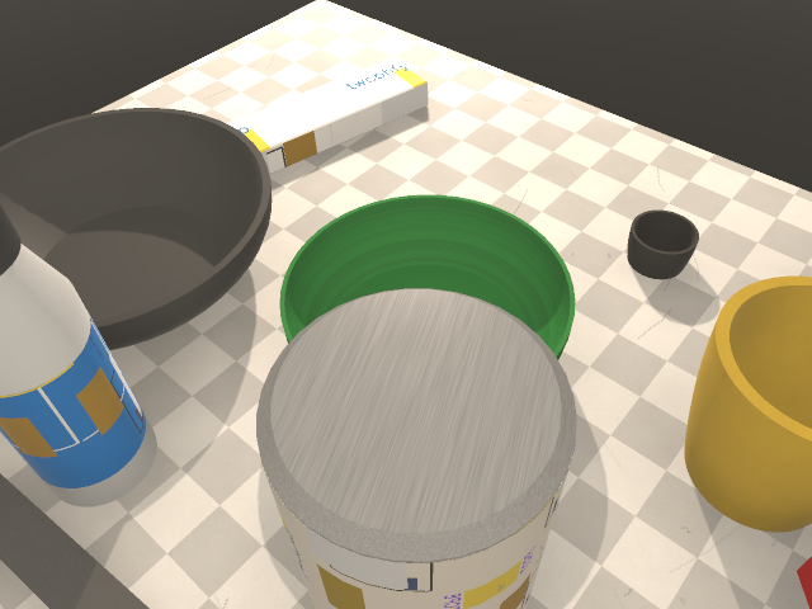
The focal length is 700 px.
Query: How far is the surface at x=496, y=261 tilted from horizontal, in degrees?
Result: Around 52 degrees.
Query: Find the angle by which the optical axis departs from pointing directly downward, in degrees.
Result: Around 42 degrees.
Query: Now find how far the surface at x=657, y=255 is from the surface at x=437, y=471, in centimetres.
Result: Around 21.2 centimeters.
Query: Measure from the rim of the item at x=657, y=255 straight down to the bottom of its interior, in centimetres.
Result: Around 1.6 centimeters.
